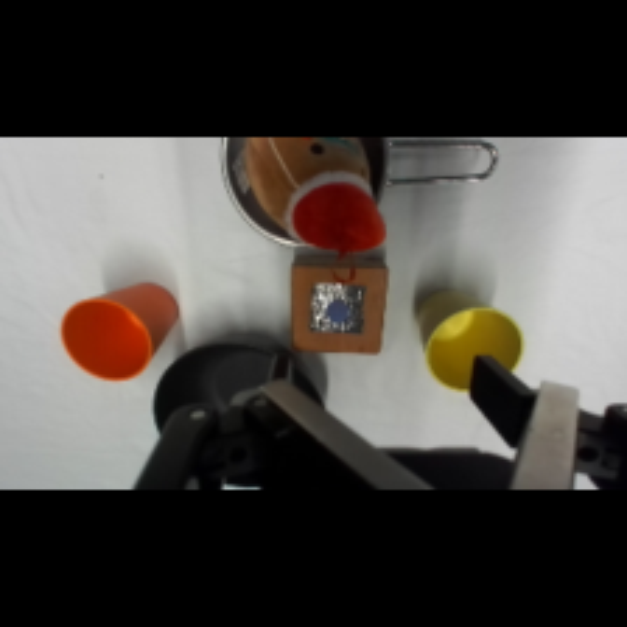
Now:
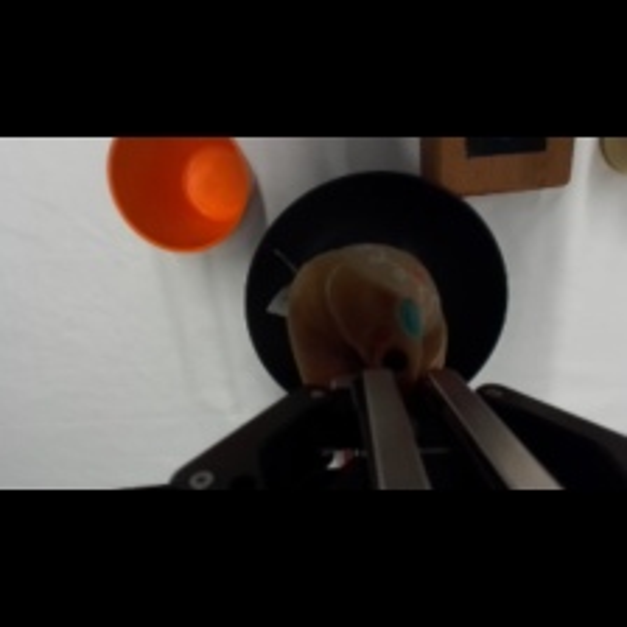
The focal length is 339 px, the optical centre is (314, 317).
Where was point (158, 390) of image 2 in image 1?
[100, 434]
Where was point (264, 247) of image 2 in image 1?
[168, 374]
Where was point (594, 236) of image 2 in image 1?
[414, 374]
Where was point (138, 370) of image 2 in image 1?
[86, 419]
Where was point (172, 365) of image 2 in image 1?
[111, 419]
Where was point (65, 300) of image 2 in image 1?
[34, 367]
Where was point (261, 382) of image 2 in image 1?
hidden
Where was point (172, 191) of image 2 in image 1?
[114, 316]
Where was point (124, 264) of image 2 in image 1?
hidden
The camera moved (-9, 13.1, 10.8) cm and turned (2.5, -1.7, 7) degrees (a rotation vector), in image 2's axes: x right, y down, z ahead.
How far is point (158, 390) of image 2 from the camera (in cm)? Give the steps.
In image 1: (100, 434)
Lens distortion: small
Corrected for the turn = (100, 434) rotated by (-2.5, 1.7, -7) degrees = (127, 473)
Disparity in y = 473 − 390 = 83 px
Pixels from centre = 473 − 317 = 156 px
Depth = (focal length × move down − pixels from centre × move ahead) ÷ disparity = (339 × 13.1 − 156 × 10.8) ÷ 83 = (4440.9 − 1684.8) ÷ 83 = 2756.1 ÷ 83 = 33.2 cm
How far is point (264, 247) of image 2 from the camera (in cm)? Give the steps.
In image 1: (168, 374)
Lens distortion: small
Corrected for the turn = (168, 374) rotated by (-2.5, 1.7, -7) degrees = (187, 405)
Disparity in y = 405 − 247 = 158 px
Pixels from centre = 405 − 317 = 88 px
Depth = (focal length × move down − pixels from centre × move ahead) ÷ disparity = (339 × 13.1 − 88 × 10.8) ÷ 158 = (4440.9 − 950.4) ÷ 158 = 3490.5 ÷ 158 = 22.1 cm
